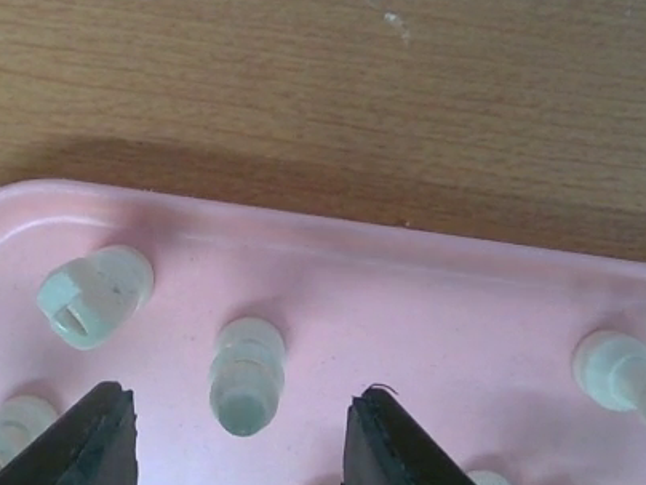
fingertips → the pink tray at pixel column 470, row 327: 73 mm
